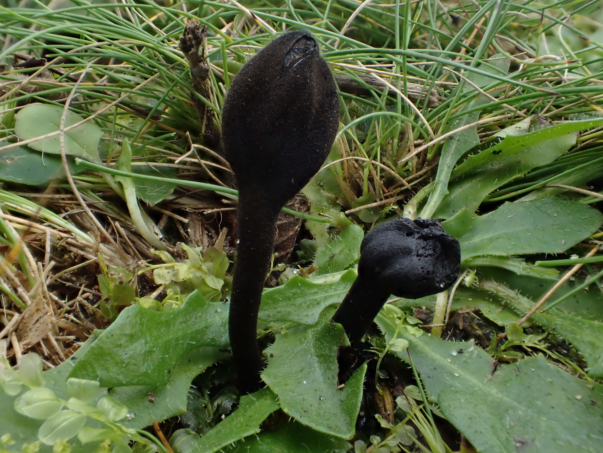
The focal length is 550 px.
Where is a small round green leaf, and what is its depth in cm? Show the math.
Pixel: (50, 124)
Edge pixels: (14, 116), (98, 144)
Size in pixels = √((98 − 14)² + (144 − 116)²) = 89 px
Real size ≈ 1.7 cm
Distance = focal length × real size ÷ size in pixels = 550 × 1.7 ÷ 89 = 10.5 cm
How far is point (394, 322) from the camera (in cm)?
8.8
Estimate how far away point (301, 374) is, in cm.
7.7
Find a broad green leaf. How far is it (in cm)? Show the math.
Pixel: (460, 137)
Edge pixels: (425, 218), (494, 60)
Size in pixels = √((494 − 425)² + (218 − 60)²) = 172 px
Real size ≈ 3.5 cm
Distance = focal length × real size ÷ size in pixels = 550 × 3.5 ÷ 172 = 11.2 cm
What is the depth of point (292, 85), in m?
0.053
